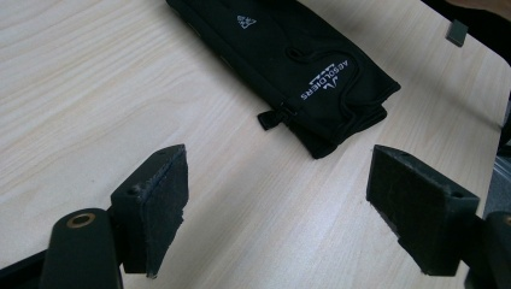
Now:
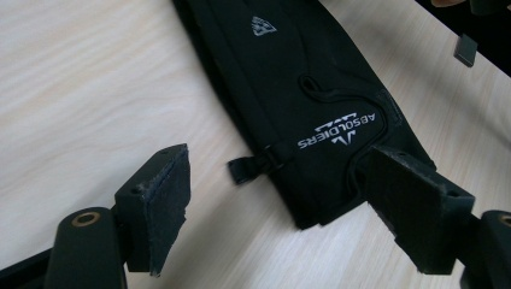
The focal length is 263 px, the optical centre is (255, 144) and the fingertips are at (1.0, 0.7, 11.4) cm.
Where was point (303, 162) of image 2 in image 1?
[308, 107]
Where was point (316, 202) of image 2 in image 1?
[327, 128]
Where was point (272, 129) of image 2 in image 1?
[279, 92]
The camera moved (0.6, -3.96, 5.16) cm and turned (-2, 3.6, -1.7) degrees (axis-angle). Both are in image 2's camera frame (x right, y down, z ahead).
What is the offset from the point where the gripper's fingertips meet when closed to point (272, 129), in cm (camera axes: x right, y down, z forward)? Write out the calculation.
Same point in image 1: (279, 92)
Lens distortion: small
With the camera's turn undone = (279, 92) rotated by (2, -3.6, 1.7) degrees = (264, 83)
Shift in y = 83 - 129 = -46 px
Pixels from centre = 83 - 144 = -61 px
Depth = (focal length * move down - pixels from centre * move ahead) / shift = (263 * (-3.96) - (-61) * 5.16) / (-46) = (-1041.48 - (-314.76)) / (-46) = -726.72 / (-46) = 15.8 cm
Right of the camera = (x - centre x) * depth / focal length = (272 - 255) * 15.8 / 263 = 1.0 cm
Down from the camera = (y - centre y) * depth / focal length = (129 - 144) * 15.8 / 263 = -0.9 cm
From the fingertips = (right, down, depth) - fingertips = (1.0, -0.9, 15.8) - (1.0, 0.7, 11.4) = (0.0, -1.6, 4.4) cm
Is that point where the fingertips would close? no
